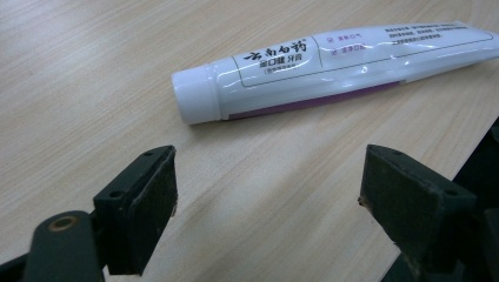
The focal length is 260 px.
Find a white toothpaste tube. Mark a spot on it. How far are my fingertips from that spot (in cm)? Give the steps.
Where the fingertips would meet: at (271, 158), depth ≈ 11.4 cm
White toothpaste tube: at (292, 75), depth ≈ 12.7 cm
Ahead = object depth − fingertip depth = 12.7 − 11.4 = 1.3 cm
Right of the fingertips ≈ 1.2 cm
Down from the fingertips ≈ -4.0 cm
Distance = √(ahead² + right² + down²) = √(1.3² + 1.2² + (-4.0)²) = 4.4 cm
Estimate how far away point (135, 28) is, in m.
0.171
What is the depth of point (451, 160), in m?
0.134
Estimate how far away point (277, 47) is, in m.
0.128
